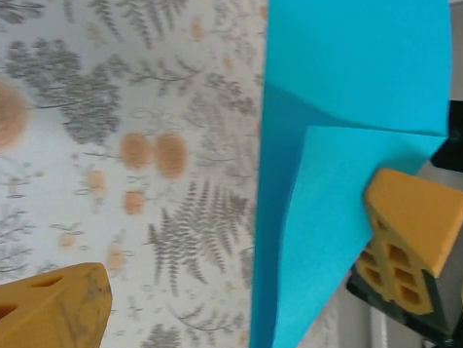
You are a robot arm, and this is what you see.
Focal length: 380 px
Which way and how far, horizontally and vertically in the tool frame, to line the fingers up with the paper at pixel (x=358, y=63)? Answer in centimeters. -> In the tool frame, pointing the fingers straight at the paper at pixel (x=358, y=63) calls for a shift of 2.7 cm to the right and 3.6 cm up.
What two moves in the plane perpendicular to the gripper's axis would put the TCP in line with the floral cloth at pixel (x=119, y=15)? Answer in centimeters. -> Go 12.7 cm to the left and 3.1 cm up.
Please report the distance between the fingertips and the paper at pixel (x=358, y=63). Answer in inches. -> Approximately 3.2 in.
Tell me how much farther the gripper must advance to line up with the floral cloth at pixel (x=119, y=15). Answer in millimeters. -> Close to 233 mm.
